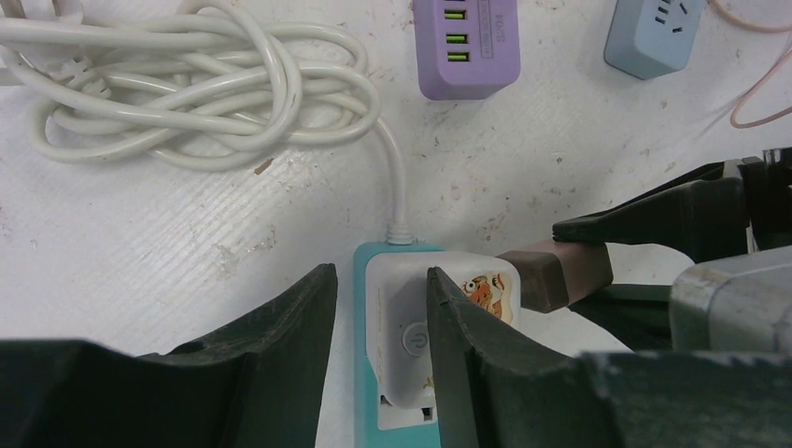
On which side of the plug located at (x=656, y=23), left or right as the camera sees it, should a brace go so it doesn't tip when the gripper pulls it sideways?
left

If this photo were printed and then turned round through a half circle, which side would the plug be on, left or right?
left

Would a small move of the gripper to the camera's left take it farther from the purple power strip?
yes

